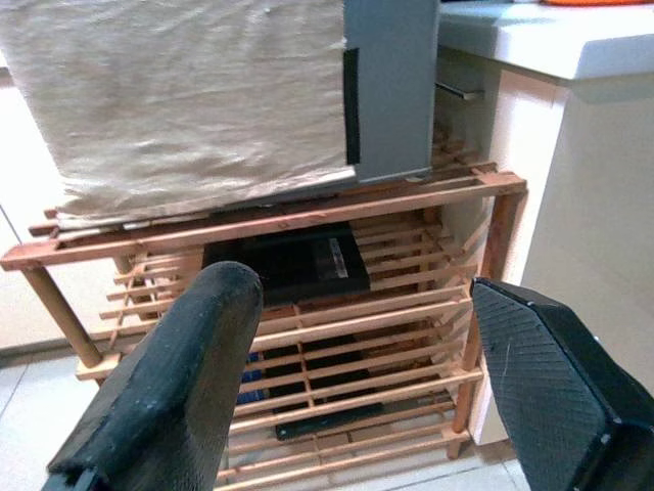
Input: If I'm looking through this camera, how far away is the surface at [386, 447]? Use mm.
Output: 884 millimeters
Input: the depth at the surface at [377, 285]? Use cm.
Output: 63.6 centimeters
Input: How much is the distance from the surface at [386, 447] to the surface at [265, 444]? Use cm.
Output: 26.0 centimeters
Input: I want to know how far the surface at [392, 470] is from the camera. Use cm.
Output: 85.9 centimeters
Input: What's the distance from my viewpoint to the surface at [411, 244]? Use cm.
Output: 76.0 centimeters
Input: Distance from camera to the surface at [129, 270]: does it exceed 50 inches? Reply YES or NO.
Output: NO
